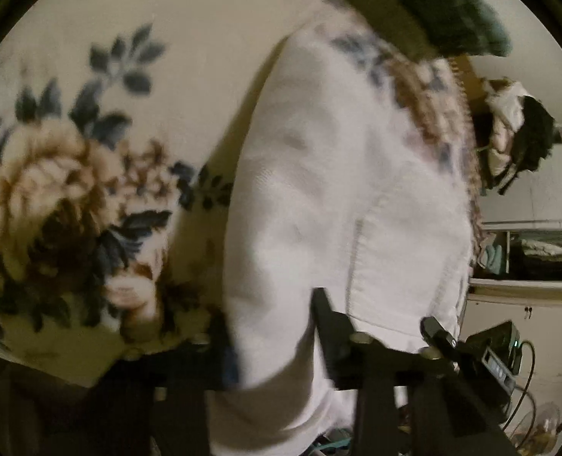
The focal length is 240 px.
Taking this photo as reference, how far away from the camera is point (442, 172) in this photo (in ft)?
1.000

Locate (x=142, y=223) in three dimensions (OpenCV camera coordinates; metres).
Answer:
(-0.093, -0.003, 0.139)

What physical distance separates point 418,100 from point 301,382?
1.247ft

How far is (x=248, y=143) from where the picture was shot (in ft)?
0.458

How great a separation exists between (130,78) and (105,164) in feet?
0.209

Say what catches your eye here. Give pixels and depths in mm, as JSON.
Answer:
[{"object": "floral blanket", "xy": [86, 188], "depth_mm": 116}, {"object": "white pants", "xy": [315, 203], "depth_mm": 142}]

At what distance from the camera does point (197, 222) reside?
6.22 inches

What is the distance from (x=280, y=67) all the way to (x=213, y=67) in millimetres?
53

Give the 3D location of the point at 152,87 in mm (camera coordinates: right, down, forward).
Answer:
(-89, -98, 124)

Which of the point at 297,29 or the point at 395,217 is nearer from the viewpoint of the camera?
the point at 297,29

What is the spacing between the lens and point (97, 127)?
0.368ft

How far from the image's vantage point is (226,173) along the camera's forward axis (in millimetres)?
165

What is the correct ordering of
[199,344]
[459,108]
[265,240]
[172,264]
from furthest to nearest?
[459,108], [172,264], [265,240], [199,344]

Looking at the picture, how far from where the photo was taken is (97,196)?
12.1 cm

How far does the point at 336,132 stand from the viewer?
15.7cm

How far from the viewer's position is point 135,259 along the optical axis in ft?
0.445

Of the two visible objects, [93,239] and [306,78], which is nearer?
[93,239]

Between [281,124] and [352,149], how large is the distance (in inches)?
2.67
